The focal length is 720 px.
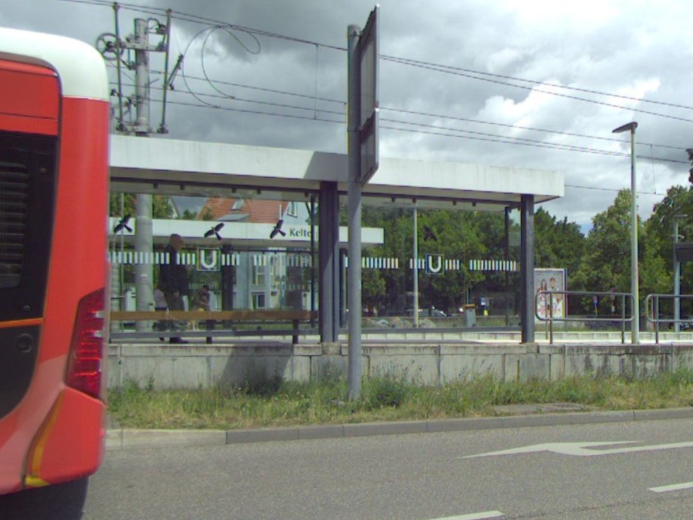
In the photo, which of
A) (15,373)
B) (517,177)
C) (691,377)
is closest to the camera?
(15,373)

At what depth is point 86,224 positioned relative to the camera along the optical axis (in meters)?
4.59

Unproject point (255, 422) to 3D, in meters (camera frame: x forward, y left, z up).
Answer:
(7.76, 0.96, -1.68)

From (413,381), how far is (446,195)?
291 cm

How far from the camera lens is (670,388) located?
10.1m

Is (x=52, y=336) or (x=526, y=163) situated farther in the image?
(x=526, y=163)

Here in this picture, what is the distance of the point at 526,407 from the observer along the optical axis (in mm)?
8761

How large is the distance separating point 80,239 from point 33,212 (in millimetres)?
293

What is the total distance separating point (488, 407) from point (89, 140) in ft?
18.9

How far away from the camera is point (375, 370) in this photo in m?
11.0

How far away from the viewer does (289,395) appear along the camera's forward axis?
9741 millimetres

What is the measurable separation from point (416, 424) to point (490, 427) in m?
0.89

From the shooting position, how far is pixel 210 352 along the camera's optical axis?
10.4 meters

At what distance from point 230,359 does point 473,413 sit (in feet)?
12.6

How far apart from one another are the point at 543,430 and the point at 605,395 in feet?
8.19

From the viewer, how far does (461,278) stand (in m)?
47.9

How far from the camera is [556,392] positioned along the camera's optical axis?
10168 millimetres

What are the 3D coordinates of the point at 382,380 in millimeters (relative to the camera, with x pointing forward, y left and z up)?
(9271, -490, -1510)

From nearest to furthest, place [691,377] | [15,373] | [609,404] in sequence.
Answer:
[15,373] < [609,404] < [691,377]

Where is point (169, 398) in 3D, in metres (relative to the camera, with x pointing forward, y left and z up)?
(8.44, 2.02, -1.54)

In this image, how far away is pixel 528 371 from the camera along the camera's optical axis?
10281 mm

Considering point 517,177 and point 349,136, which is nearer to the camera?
point 349,136
